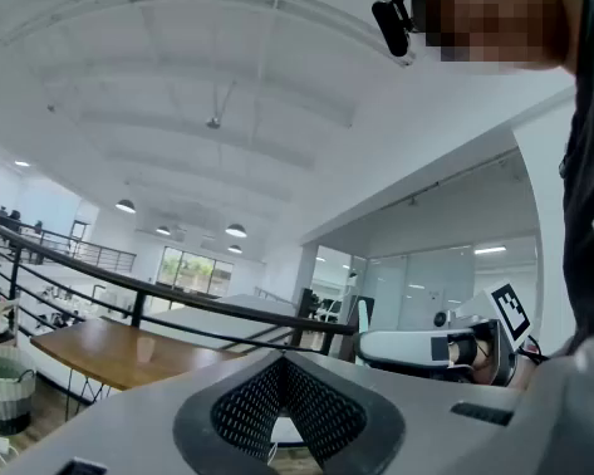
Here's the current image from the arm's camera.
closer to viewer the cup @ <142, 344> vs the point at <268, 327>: cup @ <142, 344>
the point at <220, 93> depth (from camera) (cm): 234.4
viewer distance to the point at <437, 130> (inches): 42.1
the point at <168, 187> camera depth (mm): 5095
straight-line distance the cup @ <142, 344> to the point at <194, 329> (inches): 19.3
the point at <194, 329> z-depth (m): 1.084
